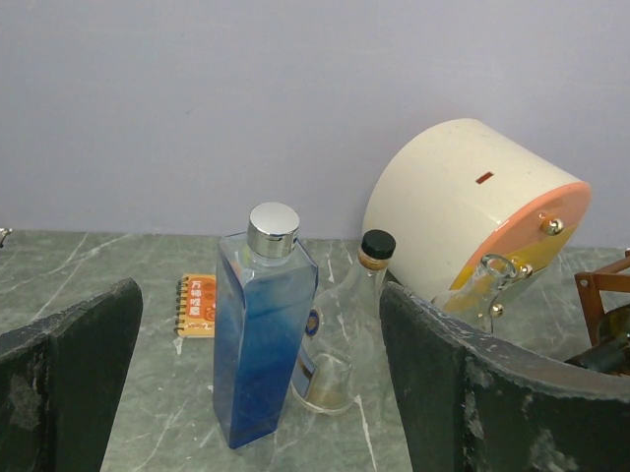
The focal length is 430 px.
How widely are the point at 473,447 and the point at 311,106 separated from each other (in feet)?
1.778

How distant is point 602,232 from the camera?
840 mm

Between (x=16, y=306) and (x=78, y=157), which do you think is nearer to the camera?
(x=16, y=306)

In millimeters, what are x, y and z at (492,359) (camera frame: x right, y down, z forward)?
(34, 24, 85)

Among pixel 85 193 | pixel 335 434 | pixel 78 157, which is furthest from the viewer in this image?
pixel 85 193

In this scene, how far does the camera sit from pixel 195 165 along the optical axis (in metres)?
0.612

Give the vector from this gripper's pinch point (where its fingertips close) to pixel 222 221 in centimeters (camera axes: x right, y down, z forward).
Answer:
(-13.2, -4.2, 53.9)

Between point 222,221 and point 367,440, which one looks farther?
point 222,221

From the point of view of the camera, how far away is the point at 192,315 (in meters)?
0.564

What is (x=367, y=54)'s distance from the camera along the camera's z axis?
54.6 centimetres

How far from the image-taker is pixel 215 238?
0.694 metres

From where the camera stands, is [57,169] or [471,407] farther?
[57,169]

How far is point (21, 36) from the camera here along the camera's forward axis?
465 mm

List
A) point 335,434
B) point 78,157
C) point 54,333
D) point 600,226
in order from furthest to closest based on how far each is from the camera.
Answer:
point 600,226 > point 78,157 > point 335,434 > point 54,333

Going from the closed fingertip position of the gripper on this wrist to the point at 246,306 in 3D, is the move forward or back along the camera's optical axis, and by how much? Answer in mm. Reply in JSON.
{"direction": "forward", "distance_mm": 146}

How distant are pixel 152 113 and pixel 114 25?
4.47 inches

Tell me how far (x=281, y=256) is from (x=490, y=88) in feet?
1.531

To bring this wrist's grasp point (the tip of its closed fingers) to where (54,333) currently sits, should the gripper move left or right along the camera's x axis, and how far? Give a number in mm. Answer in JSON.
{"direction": "left", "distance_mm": 36}

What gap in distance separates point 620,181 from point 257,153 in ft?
2.015

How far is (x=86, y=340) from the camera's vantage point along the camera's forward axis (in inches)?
3.79

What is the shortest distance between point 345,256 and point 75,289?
416 mm

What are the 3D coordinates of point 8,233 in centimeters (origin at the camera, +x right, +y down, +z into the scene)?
(-48.8, -0.4, 62.9)

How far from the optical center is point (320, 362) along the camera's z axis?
0.459m

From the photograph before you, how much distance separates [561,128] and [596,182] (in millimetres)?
150

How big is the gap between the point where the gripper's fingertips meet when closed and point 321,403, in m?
0.391

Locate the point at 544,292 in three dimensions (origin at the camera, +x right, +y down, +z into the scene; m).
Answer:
(0.379, 0.094, 0.738)

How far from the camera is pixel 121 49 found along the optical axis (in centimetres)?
49.3
